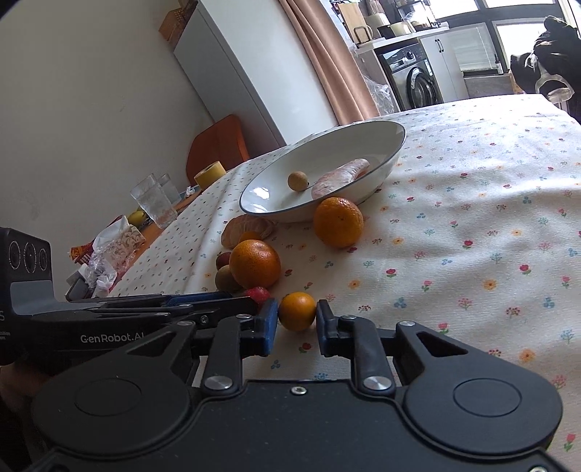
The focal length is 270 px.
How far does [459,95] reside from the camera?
1.817 metres

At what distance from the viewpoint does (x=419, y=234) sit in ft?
0.591

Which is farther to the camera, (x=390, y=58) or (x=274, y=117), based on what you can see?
(x=390, y=58)

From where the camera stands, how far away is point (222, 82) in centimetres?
105.2

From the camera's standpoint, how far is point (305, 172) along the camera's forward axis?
35.9cm

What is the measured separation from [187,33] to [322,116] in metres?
0.787

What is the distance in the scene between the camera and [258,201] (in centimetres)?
31.6

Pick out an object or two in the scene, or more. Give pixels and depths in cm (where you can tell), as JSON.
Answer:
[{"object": "dark red fruit", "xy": [257, 293]}, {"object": "tiny orange", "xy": [297, 310], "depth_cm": 12.9}, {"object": "white dish", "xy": [381, 145], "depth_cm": 29.0}]

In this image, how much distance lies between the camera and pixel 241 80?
3.145 ft

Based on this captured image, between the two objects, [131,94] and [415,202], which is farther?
[131,94]

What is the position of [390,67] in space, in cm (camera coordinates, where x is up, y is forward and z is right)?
(102.8, 131.3, 55.4)

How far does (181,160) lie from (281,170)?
1.182 metres

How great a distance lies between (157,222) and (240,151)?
2.056 ft

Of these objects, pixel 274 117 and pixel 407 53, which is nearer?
pixel 274 117

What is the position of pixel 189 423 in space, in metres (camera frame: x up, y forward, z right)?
(-0.037, 0.042, -0.022)

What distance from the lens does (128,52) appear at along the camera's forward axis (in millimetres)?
990

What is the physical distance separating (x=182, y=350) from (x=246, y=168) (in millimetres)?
581

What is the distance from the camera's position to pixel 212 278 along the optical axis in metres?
0.276
